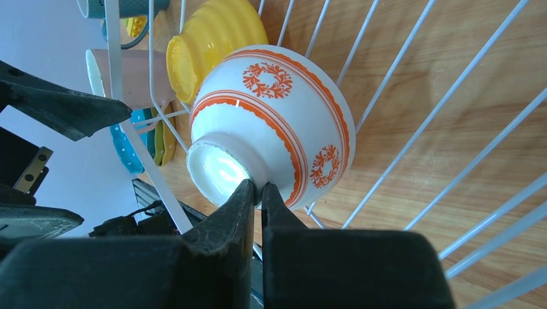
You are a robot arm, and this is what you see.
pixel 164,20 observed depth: 0.42 m
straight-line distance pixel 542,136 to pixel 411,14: 0.09 m
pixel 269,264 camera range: 0.03 m
